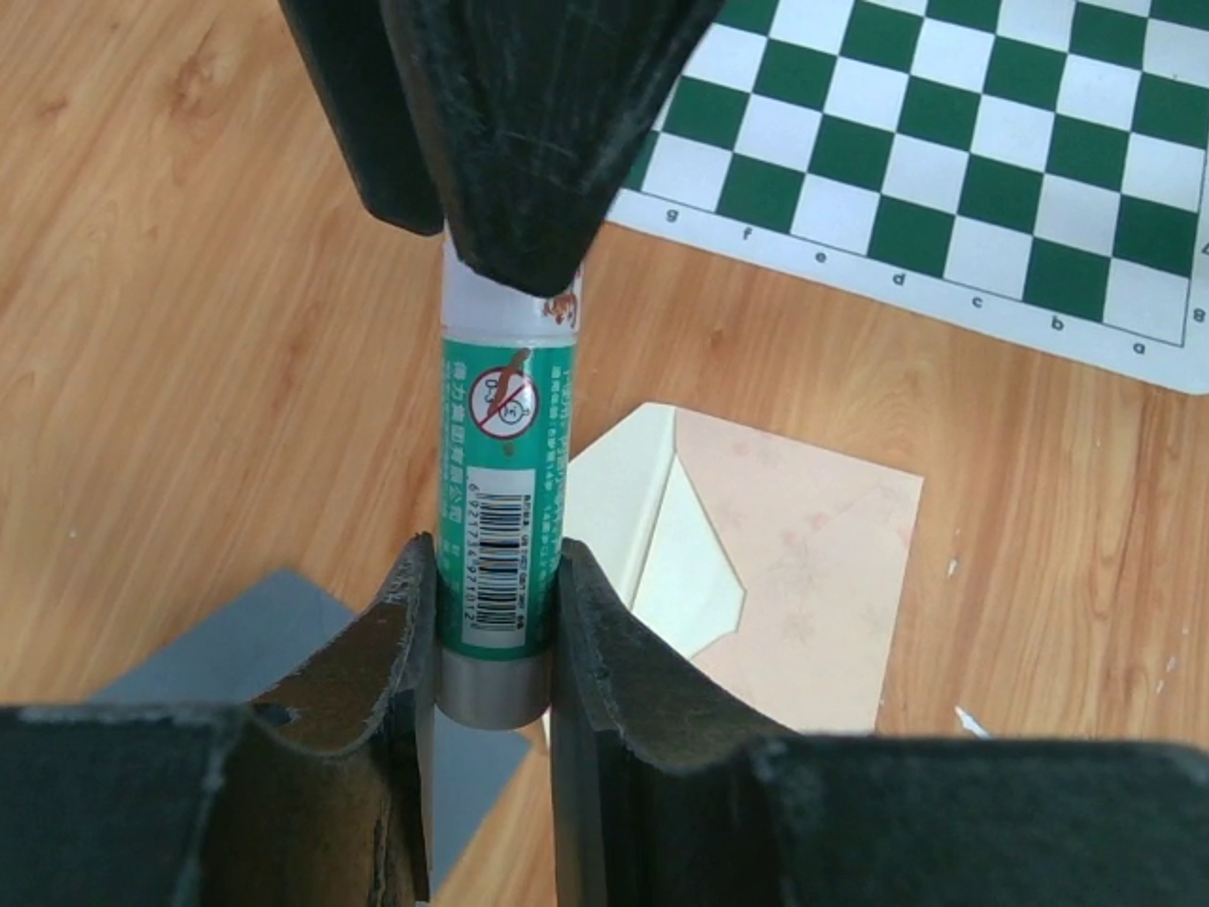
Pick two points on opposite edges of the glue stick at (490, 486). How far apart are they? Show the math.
True size ≈ 1.7 cm
Edges: (441, 484), (563, 490)
Size in pixels = √((563 − 441)² + (490 − 484)²) = 122 px
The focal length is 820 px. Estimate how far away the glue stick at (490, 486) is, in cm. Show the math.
Depth = focal length × true size / size in pixels = 820 × 1.7 / 122 = 11.4 cm
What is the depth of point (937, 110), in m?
0.41
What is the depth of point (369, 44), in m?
0.10
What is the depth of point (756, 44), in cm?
42.1
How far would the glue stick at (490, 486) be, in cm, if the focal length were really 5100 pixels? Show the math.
Depth = focal length × true size / size in pixels = 5100 × 1.7 / 122 = 71.1 cm
